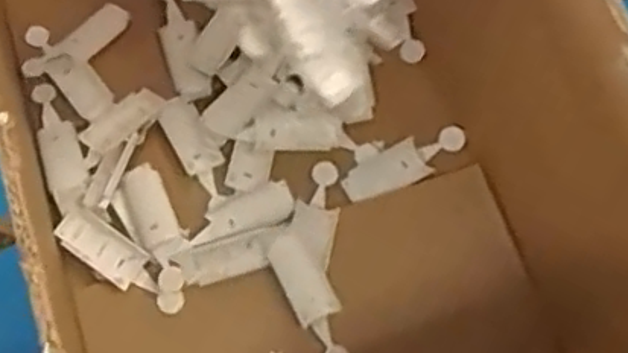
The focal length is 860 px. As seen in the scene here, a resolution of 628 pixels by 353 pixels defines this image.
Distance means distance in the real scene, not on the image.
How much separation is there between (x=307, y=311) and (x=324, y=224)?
0.284ft

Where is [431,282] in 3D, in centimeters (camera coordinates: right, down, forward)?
(10.6, 9.7, 83.5)

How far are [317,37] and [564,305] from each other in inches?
14.29

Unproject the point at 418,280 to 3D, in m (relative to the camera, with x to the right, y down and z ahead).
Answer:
(0.095, 0.096, 0.836)

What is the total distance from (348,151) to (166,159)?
0.604 ft

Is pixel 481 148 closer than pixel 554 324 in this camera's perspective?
No

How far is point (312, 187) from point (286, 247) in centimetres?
8.4

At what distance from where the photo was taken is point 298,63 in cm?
58.6

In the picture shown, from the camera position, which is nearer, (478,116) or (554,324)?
(554,324)

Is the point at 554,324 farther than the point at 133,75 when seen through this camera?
No

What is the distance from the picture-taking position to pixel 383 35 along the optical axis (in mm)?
566

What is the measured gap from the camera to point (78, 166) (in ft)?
2.707

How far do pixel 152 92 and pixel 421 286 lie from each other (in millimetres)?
325

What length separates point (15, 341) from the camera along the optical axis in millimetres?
1014

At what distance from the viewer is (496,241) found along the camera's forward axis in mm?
845

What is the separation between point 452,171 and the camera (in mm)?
878

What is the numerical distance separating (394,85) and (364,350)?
275mm

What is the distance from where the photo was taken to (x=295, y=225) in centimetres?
82.9

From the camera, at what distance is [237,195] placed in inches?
33.39

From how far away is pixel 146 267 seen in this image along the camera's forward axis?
804 mm

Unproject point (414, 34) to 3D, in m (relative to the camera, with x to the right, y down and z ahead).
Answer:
(0.105, -0.152, 0.933)
